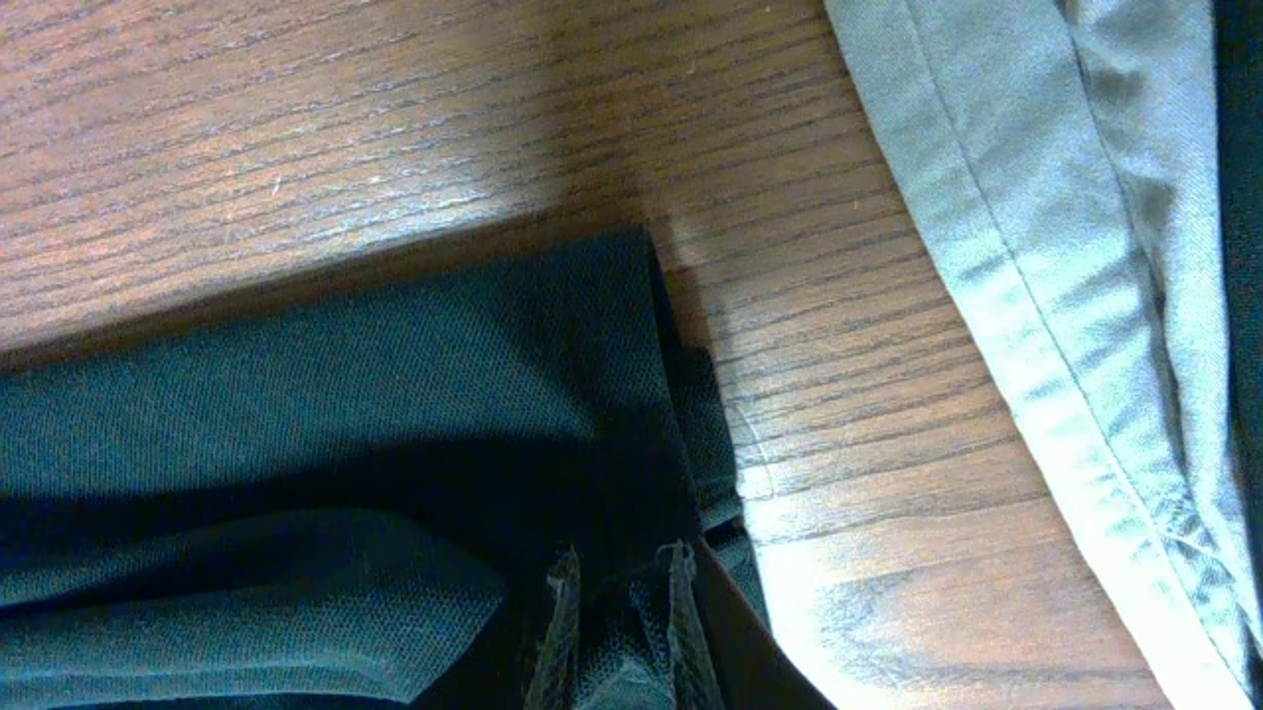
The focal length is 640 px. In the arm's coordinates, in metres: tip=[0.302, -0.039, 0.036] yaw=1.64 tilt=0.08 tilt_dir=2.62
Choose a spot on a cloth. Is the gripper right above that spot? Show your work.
Cloth: at (1037, 99)
Spot straight below the gripper: (617, 457)
Gap right in the picture ≈ 0.073 m
Gap up in the picture ≈ 0.069 m
Picture right, in the arm's axes = (cos(yaw), sin(yaw)) = (cos(1.64), sin(1.64)) = (-0.069, 0.998)
Picture up, in the arm's axes = (-sin(yaw), cos(yaw)) = (-0.998, -0.069)
Move = gap right × picture right + gap up × picture up = 0.073 × (-0.069, 0.998) + 0.069 × (-0.998, -0.069) = (-0.074, 0.068) m
Target = tip + move = (0.302, -0.039) + (-0.074, 0.068) = (0.228, 0.029) m
Length of the move = √((-0.074)² + 0.068²) = 0.100 m
Lined up (within 0.02 m)? 0.100 ≥ 0.02, so no
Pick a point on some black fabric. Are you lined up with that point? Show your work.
Black fabric: at (308, 482)
Spot straight below the gripper: (617, 457)
Gap right in the picture ≈ -0.066 m
Gap up in the picture ≈ -0.009 m
Picture right, in the arm's axes = (cos(yaw), sin(yaw)) = (cos(1.64), sin(1.64)) = (-0.069, 0.998)
Picture up, in the arm's axes = (-sin(yaw), cos(yaw)) = (-0.998, -0.069)
Move = gap right × picture right + gap up × picture up = -0.066 × (-0.069, 0.998) + (-0.009) × (-0.998, -0.069) = (0.014, -0.065) m
Target = tip + move = (0.302, -0.039) + (0.014, -0.065) = (0.316, -0.104) m
Length of the move = √(0.014² + (-0.065)²) = 0.066 m
Lined up (within 0.02 m)? 0.066 ≥ 0.02, so no
